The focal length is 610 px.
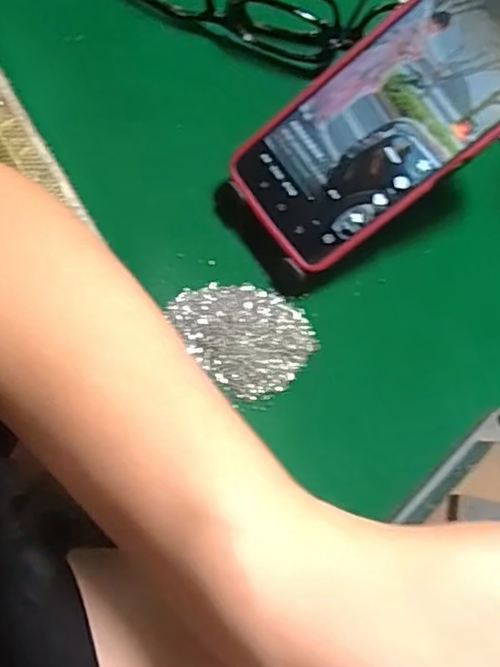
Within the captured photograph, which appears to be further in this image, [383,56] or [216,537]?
[383,56]

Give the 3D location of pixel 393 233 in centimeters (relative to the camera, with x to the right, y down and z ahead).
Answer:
(8.4, -6.0, 35.0)

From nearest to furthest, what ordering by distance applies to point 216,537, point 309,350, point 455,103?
point 216,537
point 455,103
point 309,350

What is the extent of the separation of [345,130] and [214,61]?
0.345ft

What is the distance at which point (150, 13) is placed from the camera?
0.363 metres

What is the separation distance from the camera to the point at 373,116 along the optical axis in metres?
0.304

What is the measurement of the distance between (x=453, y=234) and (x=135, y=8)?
0.239m

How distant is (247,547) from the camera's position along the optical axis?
0.133m

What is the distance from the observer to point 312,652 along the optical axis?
4.70 inches

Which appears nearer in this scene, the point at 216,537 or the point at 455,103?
the point at 216,537

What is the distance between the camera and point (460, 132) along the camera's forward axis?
0.293 m

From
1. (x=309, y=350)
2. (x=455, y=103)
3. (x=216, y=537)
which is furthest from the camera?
(x=309, y=350)

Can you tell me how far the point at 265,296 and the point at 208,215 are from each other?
0.189ft

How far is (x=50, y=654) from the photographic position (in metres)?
0.432

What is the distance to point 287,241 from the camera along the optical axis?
1.041ft

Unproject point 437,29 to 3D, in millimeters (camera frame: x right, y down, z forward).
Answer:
(93, -152, 291)

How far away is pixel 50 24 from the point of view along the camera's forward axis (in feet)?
1.178

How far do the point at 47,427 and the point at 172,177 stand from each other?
0.686 ft

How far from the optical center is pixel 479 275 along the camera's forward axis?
36.6 cm

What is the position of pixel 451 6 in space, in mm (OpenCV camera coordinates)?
(99, -162, 289)

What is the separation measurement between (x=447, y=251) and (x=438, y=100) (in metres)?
0.096

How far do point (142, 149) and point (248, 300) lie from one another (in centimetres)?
11.3
